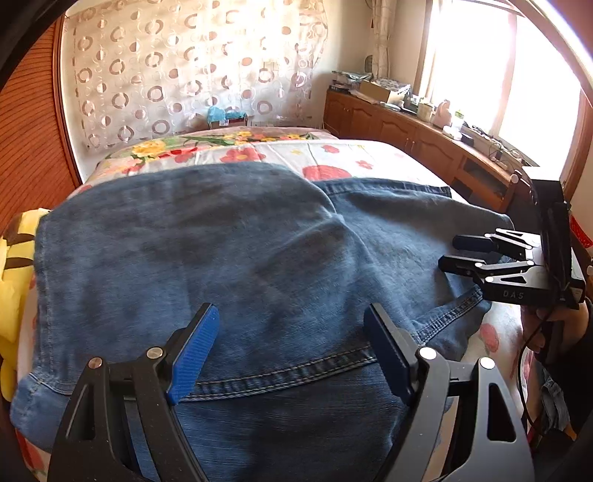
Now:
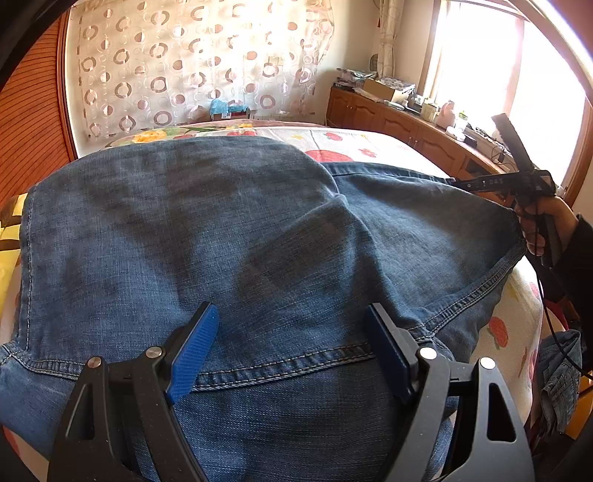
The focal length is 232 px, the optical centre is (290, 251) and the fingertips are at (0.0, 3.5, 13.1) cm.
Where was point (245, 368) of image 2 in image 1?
[254, 376]
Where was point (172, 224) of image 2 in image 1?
[183, 251]
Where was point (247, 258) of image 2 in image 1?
[253, 270]
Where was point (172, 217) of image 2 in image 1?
[182, 244]
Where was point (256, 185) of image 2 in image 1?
[258, 213]
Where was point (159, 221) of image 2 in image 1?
[170, 248]
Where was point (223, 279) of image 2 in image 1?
[231, 292]
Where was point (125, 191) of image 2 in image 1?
[136, 220]
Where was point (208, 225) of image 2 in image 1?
[217, 252]
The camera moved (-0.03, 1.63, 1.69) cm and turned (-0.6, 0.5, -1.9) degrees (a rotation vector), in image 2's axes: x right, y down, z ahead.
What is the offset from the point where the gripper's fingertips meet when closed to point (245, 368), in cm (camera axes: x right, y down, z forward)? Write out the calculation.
Same point in image 1: (254, 376)
Lens distortion: too large to triangulate
Estimated depth ≈ 9.8 cm
Right of the camera ≈ -2.1 cm
Down from the camera ≈ 5.6 cm
From the fingertips = (right, down, depth) - fingertips = (-2.1, 5.6, 9.8) - (0.0, 3.5, 13.1) = (-2.1, 2.1, -3.3) cm
Between the fingers? maybe
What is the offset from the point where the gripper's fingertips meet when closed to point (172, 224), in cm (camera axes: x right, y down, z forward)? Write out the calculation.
Same point in image 1: (183, 251)
Lens distortion: too large to triangulate
Estimated depth ≈ 13.7 cm
Right of the camera ≈ -7.8 cm
Down from the camera ≈ -1.7 cm
From the fingertips = (right, down, depth) - fingertips = (-7.8, -1.7, 13.7) - (0.0, 3.5, 13.1) = (-7.8, -5.2, 0.6) cm
Between the fingers? no
